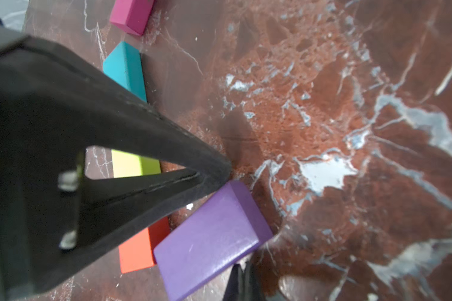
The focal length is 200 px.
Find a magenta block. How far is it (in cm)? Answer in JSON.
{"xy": [123, 16], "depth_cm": 15.5}
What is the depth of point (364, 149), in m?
0.08
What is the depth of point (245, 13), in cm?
11.7
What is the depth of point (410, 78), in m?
0.08
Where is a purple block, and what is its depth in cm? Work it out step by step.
Position in the image: (225, 229)
Opposite edges: (189, 216), (225, 268)
Size in the image = √((225 - 189)² + (268 - 216)²) = 63 px
Actual size ≈ 2.8 cm
Depth = focal length · actual size / size in the image = 200 · 2.8 / 63 = 8.9 cm
